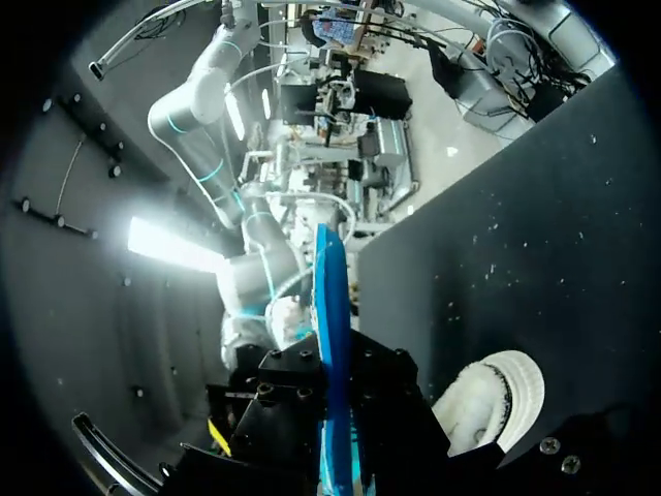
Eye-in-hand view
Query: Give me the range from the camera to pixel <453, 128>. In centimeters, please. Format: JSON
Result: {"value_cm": 110.9}
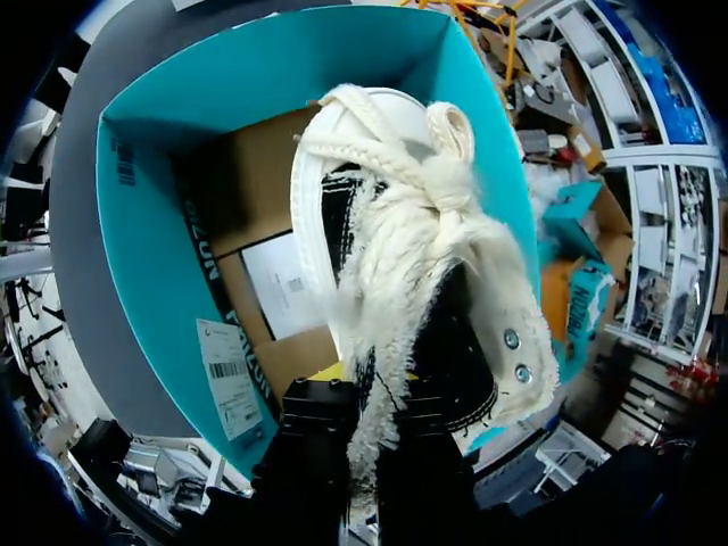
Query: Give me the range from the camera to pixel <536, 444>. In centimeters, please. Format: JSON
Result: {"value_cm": 65.5}
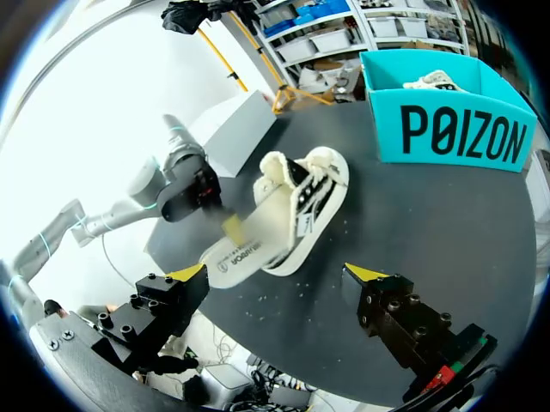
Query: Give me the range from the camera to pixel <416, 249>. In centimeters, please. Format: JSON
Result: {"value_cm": 20.4}
